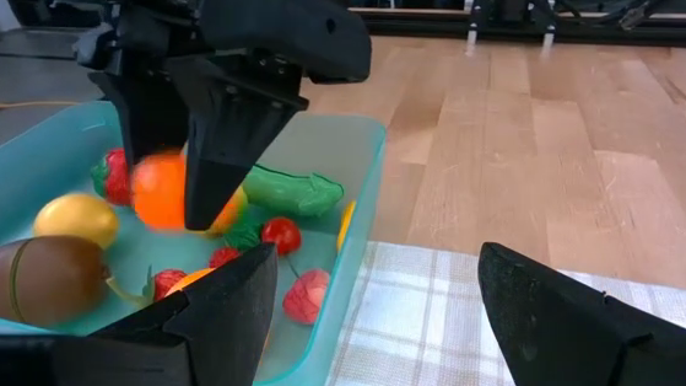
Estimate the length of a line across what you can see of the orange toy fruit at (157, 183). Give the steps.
Physical size ≈ 3.8 cm
Opposite edges: (156, 229), (159, 154)
Size in pixels = √((159 - 156)² + (229 - 154)²) = 75 px
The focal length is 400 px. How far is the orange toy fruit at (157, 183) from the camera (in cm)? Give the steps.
Depth = focal length × physical size / size in pixels = 400 × 3.8 / 75 = 20.3 cm
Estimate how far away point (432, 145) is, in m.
0.374
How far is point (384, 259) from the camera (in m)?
0.252
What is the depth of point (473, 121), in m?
0.408
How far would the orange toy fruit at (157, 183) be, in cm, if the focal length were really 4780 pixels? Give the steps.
Depth = focal length × physical size / size in pixels = 4780 × 3.8 / 75 = 242.2 cm
